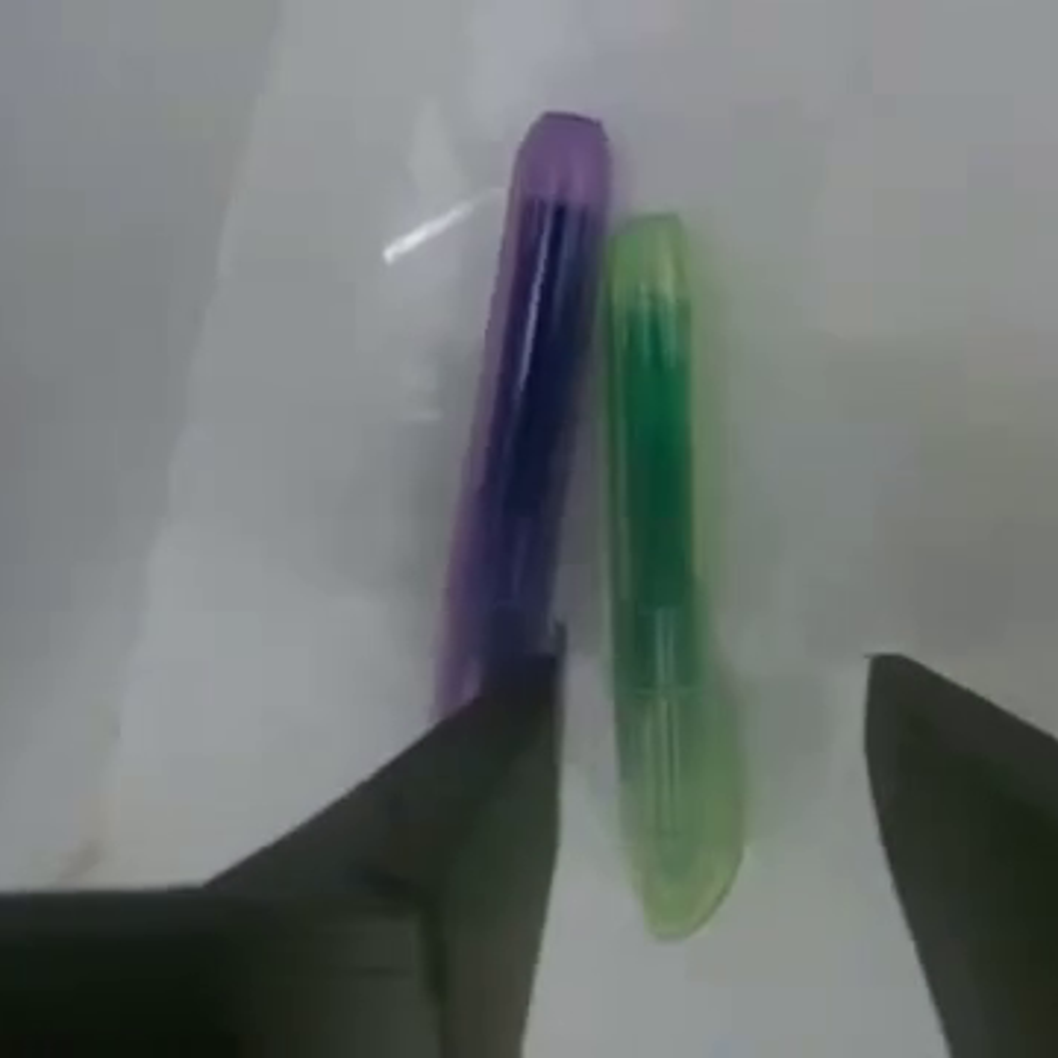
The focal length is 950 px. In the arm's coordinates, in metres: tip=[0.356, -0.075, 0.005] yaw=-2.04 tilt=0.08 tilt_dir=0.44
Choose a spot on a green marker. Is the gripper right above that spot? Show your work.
Green marker: at (668, 559)
Going straight down, the gripper lands at: (717, 665)
Error right in the image ≈ -0.006 m
Error up in the image ≈ 0.015 m
Image right, in the arm's axes = (cos(yaw), sin(yaw)) = (cos(-2.04), sin(-2.04)) = (-0.452, -0.892)
Image up, in the arm's axes = (-sin(yaw), cos(yaw)) = (0.892, -0.452)
Move = error right × image right + error up × image up = -0.006 × (-0.452, -0.892) + 0.015 × (0.892, -0.452) = (0.016, -0.001) m
Goal = tip + move = (0.356, -0.075) + (0.016, -0.001) = (0.372, -0.076) m
Length of the move = √(0.016² + (-0.001)²) = 0.016 m
Lined up (within 0.02 m)? 0.016 < 0.02, so yes
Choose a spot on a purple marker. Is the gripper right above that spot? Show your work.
Purple marker: at (524, 415)
Going straight down, the gripper lands at: (717, 665)
Error right in the image ≈ -0.023 m
Error up in the image ≈ 0.031 m
Image right, in the arm's axes = (cos(yaw), sin(yaw)) = (cos(-2.04), sin(-2.04)) = (-0.452, -0.892)
Image up, in the arm's axes = (-sin(yaw), cos(yaw)) = (0.892, -0.452)
Move = error right × image right + error up × image up = -0.023 × (-0.452, -0.892) + 0.031 × (0.892, -0.452) = (0.038, 0.007) m
Goal = tip + move = (0.356, -0.075) + (0.038, 0.007) = (0.394, -0.068) m
Length of the move = √(0.038² + 0.007²) = 0.039 m
Lined up (within 0.02 m)? 0.039 ≥ 0.02, so no
